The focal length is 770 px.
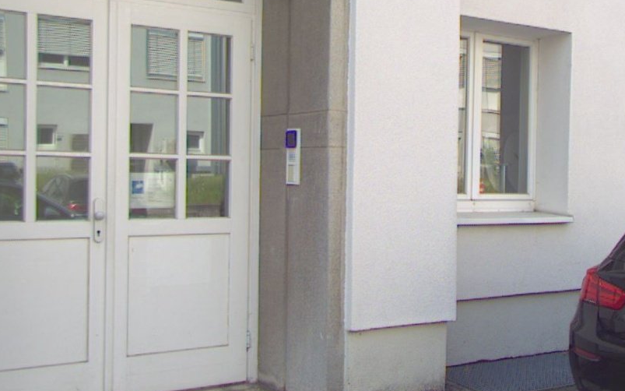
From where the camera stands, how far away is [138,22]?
4.71 meters

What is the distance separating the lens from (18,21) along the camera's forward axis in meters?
4.33

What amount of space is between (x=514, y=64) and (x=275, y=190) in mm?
2930

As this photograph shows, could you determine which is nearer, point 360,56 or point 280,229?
point 360,56

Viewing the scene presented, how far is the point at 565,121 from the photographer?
6145 millimetres

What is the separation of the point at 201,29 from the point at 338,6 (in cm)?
98

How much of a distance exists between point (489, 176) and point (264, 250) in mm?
2840

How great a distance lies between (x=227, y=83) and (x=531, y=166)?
2881 mm

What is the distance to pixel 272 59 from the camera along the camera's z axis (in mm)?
5031

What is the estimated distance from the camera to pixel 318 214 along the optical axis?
451 cm

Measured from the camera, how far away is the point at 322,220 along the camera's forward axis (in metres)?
4.49

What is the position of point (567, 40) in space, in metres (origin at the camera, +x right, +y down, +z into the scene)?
(2.07, -1.21, 6.10)

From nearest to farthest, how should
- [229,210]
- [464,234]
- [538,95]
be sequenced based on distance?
1. [229,210]
2. [464,234]
3. [538,95]

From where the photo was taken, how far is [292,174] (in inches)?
186

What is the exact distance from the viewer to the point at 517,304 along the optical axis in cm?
600

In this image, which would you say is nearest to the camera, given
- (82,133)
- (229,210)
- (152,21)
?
(82,133)

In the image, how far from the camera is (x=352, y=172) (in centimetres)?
449

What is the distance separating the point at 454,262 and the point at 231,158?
5.96ft

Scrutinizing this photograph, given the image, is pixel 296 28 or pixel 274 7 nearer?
pixel 296 28

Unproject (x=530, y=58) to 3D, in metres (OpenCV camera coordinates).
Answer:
(1.87, -1.13, 6.45)

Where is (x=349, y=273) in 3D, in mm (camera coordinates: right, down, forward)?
(223, 441, 4502)

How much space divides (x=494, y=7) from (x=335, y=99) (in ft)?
6.18
